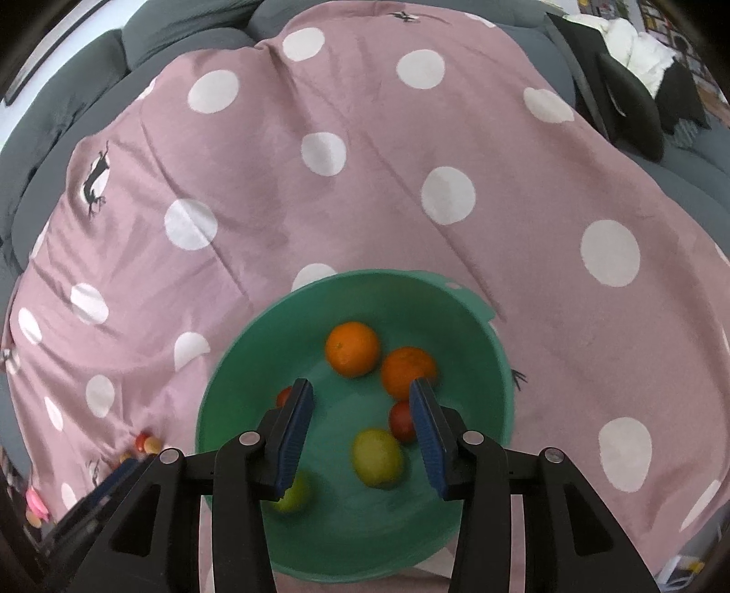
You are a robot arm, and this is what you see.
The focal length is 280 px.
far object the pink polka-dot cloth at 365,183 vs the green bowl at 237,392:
the pink polka-dot cloth
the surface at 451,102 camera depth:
10.1 inches
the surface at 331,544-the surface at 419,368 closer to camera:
the surface at 331,544
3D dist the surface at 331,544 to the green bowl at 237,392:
5.3 inches
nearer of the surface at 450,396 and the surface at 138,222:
the surface at 450,396
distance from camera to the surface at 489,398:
5.4 inches
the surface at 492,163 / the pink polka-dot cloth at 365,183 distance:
6.2 inches
